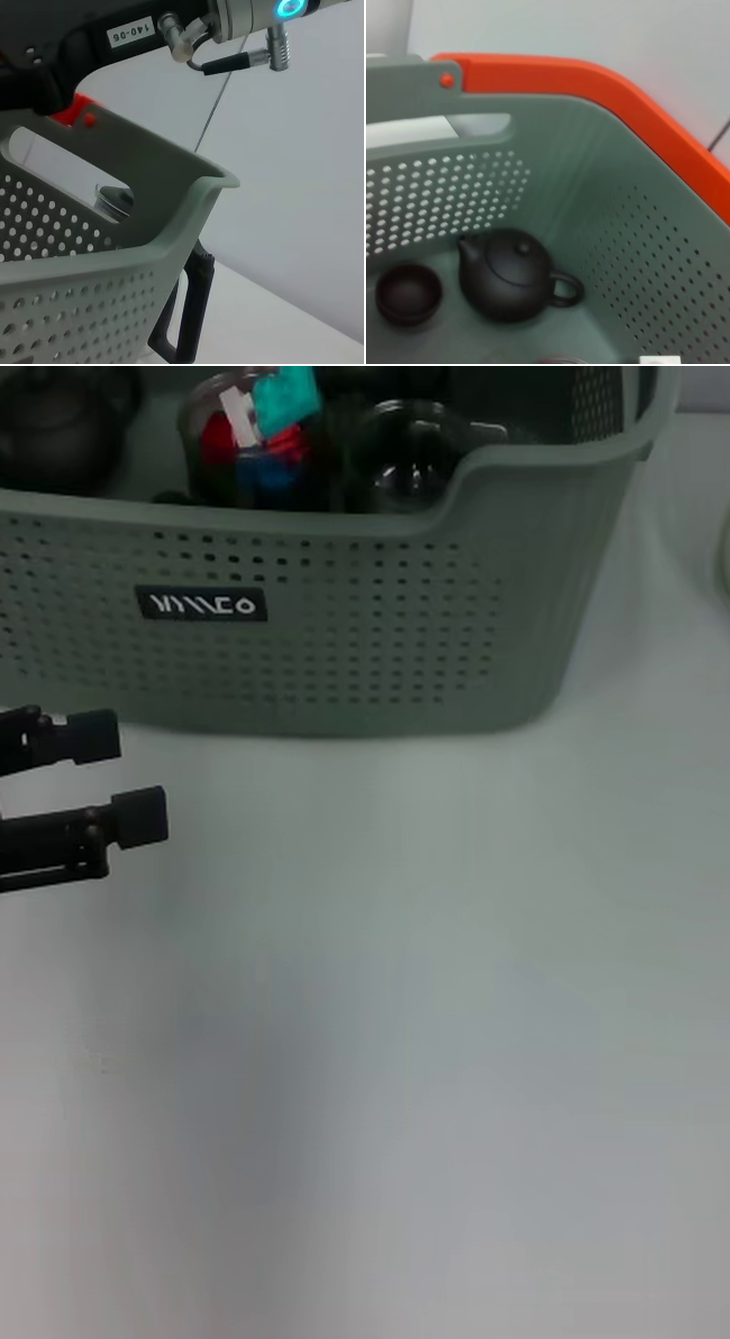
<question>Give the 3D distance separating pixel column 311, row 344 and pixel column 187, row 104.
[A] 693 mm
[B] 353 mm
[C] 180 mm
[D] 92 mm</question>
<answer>[B] 353 mm</answer>
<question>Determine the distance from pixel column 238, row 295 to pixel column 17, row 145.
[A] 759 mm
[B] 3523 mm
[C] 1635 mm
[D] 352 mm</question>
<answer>[D] 352 mm</answer>
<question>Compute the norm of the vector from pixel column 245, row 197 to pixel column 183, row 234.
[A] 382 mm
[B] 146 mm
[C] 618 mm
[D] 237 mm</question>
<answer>[C] 618 mm</answer>
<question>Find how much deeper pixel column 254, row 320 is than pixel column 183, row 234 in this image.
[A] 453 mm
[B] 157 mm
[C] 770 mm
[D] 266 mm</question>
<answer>[A] 453 mm</answer>
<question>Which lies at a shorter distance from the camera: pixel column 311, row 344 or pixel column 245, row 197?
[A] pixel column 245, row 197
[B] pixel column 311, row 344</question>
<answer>[B] pixel column 311, row 344</answer>
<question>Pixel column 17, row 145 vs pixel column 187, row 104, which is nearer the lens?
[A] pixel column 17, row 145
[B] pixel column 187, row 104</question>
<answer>[A] pixel column 17, row 145</answer>
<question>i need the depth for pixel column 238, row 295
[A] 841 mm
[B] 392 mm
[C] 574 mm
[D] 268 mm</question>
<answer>[A] 841 mm</answer>
